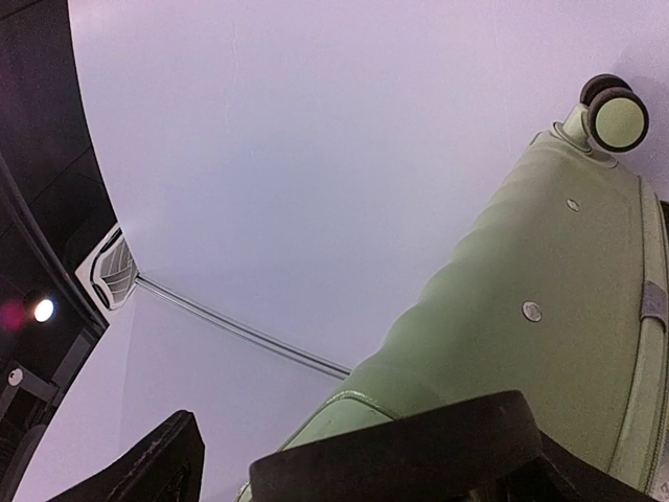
Q: What is the distance between the camera and the surface at [68, 287], in cm?
A: 222.2
Q: I need to know which is nearer the camera, the surface at [340, 48] or the surface at [404, 384].
A: surface at [404, 384]
Q: I'm trying to figure out if the surface at [123, 244] or the surface at [142, 99] is closer to the camera. Which?
A: surface at [142, 99]
Q: What distance separates the surface at [123, 244] from the surface at [142, 99], in cm?
A: 259.2
Q: distance camera the surface at [356, 251]
(in cm)
A: 59.5
